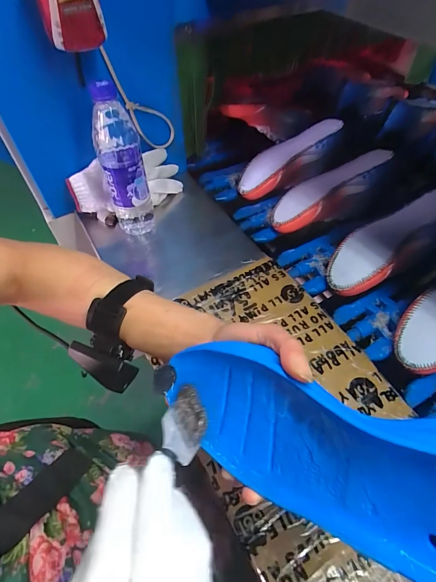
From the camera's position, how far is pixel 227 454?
262 millimetres

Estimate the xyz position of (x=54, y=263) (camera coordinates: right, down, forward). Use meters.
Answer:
(-0.161, -0.027, 0.325)

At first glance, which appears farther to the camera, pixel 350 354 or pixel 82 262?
pixel 350 354

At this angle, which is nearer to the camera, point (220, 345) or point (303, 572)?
point (220, 345)

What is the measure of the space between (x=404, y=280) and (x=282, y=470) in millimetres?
443

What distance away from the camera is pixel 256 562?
0.31 m

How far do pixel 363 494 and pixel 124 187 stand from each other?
47.7 centimetres

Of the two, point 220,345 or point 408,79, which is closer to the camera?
point 220,345

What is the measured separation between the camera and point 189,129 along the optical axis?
710mm

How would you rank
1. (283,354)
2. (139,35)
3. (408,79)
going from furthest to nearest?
(408,79) > (139,35) > (283,354)

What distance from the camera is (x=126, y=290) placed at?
324 mm

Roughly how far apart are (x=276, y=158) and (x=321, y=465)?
601 mm

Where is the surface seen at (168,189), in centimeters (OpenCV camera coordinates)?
(-9.3, -19.0, 62.1)

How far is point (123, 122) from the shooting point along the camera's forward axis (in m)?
0.45

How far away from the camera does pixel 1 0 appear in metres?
0.43

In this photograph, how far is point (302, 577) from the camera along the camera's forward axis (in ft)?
0.98

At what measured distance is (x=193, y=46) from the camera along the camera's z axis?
1.853 ft

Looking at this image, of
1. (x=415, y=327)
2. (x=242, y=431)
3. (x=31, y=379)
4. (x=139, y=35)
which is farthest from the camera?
(x=31, y=379)

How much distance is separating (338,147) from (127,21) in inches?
16.99

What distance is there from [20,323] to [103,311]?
47.70 inches

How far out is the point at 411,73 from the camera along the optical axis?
88.7 centimetres

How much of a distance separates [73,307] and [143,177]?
0.855 feet

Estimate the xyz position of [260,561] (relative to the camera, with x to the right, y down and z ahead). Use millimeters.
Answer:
(39, 250, 307)
